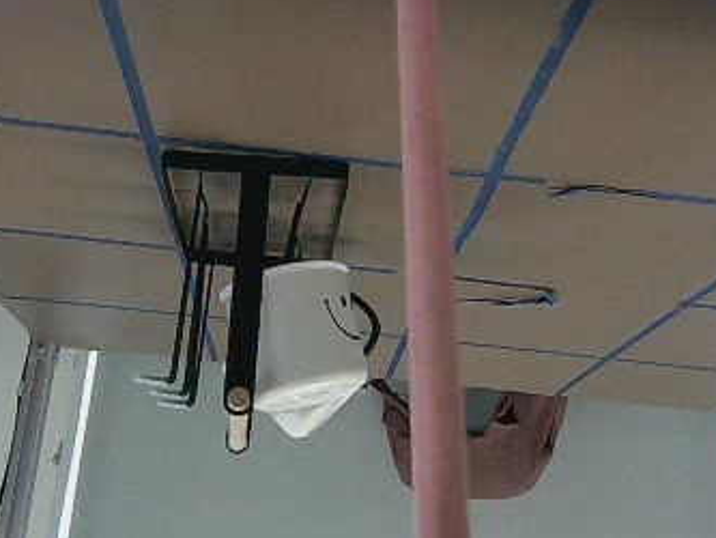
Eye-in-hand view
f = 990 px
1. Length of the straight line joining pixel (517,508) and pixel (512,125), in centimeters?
199.1 centimeters
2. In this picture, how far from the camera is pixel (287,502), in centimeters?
248.3 centimeters
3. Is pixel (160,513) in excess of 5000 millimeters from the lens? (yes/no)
no
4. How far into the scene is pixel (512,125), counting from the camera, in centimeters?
62.6 centimeters
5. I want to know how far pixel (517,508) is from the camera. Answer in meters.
2.468 meters
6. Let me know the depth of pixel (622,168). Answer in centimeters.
67.1 centimeters
